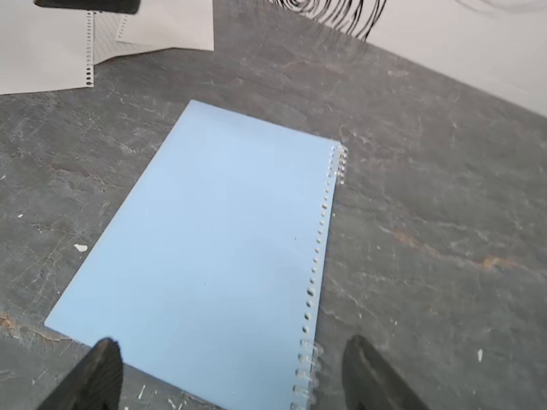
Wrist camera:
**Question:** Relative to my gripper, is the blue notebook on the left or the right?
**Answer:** left

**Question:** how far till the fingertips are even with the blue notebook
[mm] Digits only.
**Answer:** 137

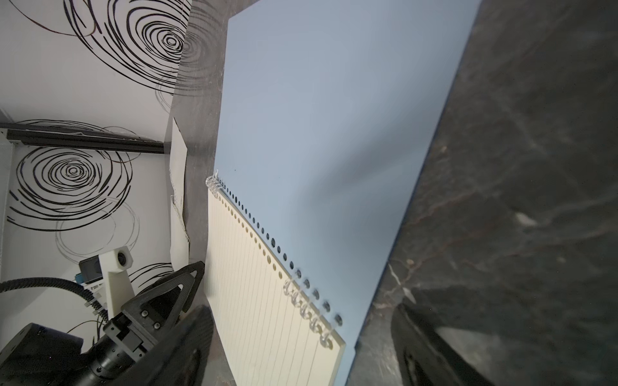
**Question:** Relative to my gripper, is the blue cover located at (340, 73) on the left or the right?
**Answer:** right

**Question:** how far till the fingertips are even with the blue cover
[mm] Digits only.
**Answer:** 72

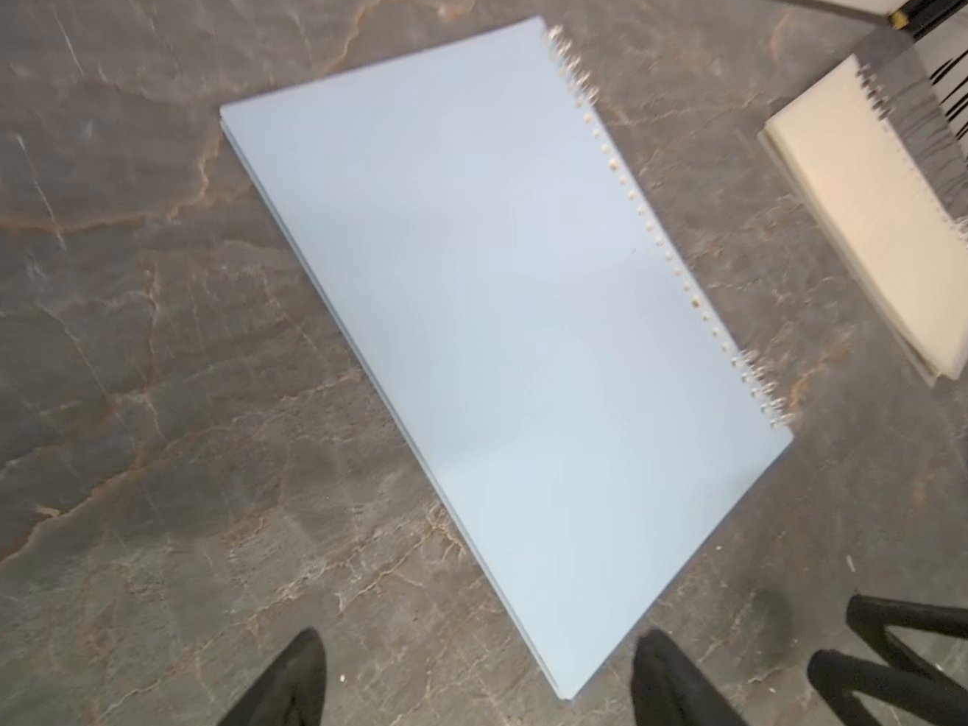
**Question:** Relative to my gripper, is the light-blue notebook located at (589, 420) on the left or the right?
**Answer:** right

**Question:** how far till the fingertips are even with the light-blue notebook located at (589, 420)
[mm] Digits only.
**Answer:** 138

